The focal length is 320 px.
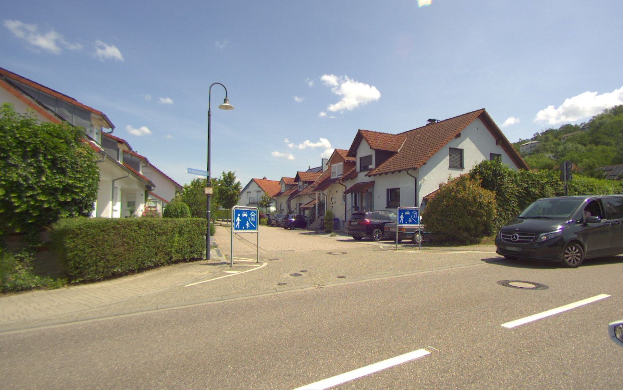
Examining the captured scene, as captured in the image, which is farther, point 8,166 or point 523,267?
point 523,267

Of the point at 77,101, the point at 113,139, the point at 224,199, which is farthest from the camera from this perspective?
the point at 224,199

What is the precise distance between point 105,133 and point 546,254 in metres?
20.9

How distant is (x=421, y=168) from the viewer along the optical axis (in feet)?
66.7

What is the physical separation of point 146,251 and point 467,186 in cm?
1237

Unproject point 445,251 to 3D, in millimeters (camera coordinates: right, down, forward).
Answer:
(4443, 1771, 10828)

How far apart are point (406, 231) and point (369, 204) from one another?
8.87 meters

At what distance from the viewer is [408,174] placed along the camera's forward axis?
20836mm

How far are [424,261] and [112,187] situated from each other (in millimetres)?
16450

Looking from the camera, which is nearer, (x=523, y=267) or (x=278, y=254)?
(x=523, y=267)

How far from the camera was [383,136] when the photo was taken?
83.4 ft

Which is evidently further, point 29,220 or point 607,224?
point 607,224

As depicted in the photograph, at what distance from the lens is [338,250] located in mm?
12221

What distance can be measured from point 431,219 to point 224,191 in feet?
107

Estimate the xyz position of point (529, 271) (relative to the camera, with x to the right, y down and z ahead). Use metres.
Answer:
(4.89, 1.62, 7.27)

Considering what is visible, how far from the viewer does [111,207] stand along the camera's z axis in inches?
683

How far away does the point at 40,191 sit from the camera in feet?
20.9

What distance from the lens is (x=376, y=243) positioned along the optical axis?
14100 mm

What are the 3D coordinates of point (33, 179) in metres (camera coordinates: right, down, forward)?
(-5.51, -0.34, 6.29)

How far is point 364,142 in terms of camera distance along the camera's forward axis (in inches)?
991

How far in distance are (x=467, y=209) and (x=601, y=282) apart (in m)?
7.75

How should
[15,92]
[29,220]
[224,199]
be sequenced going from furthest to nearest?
[224,199], [15,92], [29,220]

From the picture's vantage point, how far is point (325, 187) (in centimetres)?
3091
